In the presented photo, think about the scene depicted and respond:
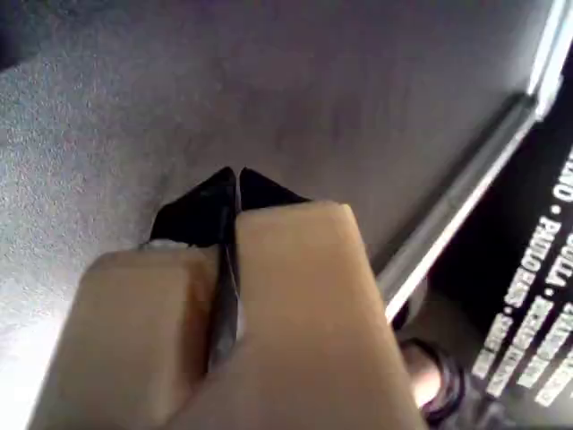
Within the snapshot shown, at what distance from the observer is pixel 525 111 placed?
496 mm

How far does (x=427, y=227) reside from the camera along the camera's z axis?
478 mm

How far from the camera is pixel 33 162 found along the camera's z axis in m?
0.186

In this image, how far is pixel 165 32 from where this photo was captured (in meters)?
0.196

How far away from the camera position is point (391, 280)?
18.68 inches

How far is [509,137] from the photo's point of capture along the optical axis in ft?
1.612

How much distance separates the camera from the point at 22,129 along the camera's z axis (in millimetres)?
178

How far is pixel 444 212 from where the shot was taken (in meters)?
0.481
